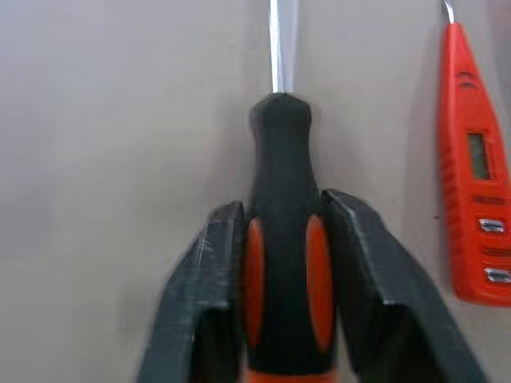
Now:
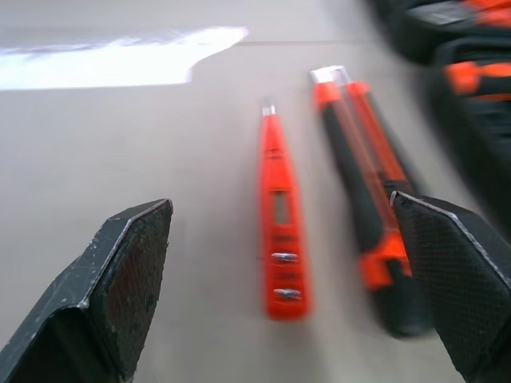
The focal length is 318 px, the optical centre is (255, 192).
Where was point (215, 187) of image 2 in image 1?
[358, 117]
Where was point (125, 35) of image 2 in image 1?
out of view
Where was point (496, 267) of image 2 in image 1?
on the gripper
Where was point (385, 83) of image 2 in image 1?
out of view
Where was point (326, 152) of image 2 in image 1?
[499, 75]
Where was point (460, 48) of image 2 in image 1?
out of view
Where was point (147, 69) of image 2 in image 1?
out of view
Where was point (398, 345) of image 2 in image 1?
out of view
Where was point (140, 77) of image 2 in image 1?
out of view
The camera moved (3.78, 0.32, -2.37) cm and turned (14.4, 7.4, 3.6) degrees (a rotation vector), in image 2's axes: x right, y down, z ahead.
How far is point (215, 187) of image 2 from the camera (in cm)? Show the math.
In image 1: (358, 117)
Lens distortion: small
With the camera's turn undone = (358, 117) rotated by (-14.4, -7.4, -3.6) degrees = (310, 195)
Shift in x = 310 - 215 = 95 px
Pixels from centre = 310 - 255 = 55 px
Depth = (focal length · move right - pixels from centre · move ahead) / shift = (318 · 3.78 - 55 · (-2.37)) / 95 = (1202.04 - (-130.35)) / 95 = 1332.39 / 95 = 14.0 cm
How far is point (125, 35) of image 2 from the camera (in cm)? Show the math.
In image 1: out of view, so can't triangulate
Estimated depth ≈ 20.2 cm
